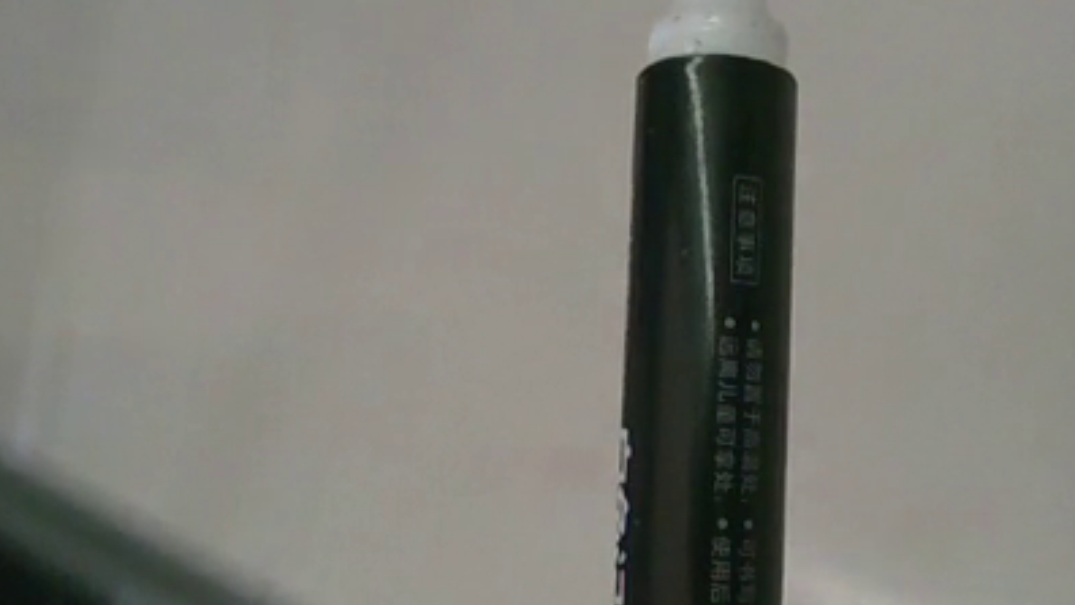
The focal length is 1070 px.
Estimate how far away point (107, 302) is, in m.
0.307
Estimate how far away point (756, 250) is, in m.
0.090
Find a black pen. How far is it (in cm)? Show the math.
Location: (704, 392)
Endpoints: (626, 359), (789, 365)
Apparent size = √((789 - 626)² + (365 - 359)²) = 163 px
Physical size ≈ 1.4 cm
Depth = focal length · physical size / apparent size = 1070 · 1.4 / 163 = 9.2 cm
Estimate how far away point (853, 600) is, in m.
0.198
